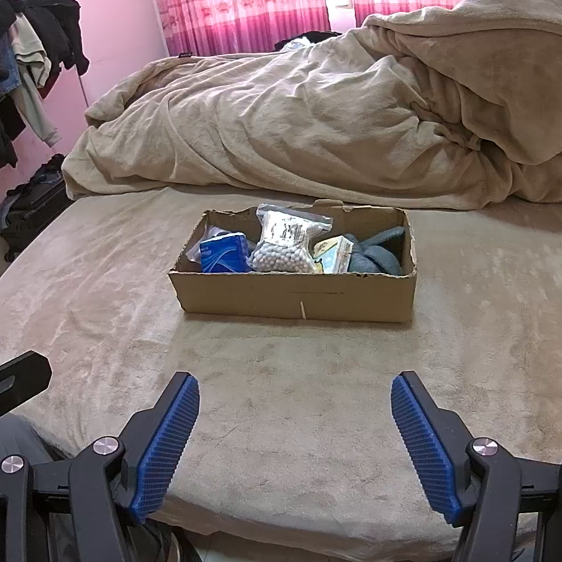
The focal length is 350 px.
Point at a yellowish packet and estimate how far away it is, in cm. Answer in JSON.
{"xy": [333, 254], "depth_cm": 35.2}
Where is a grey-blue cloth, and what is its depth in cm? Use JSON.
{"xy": [377, 253], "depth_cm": 38.2}
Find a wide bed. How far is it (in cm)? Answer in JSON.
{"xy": [499, 367], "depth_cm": 29.9}
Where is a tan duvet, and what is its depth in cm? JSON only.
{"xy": [386, 122], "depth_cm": 46.5}
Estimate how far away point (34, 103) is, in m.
1.143
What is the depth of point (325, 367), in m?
0.331
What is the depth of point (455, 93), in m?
0.443
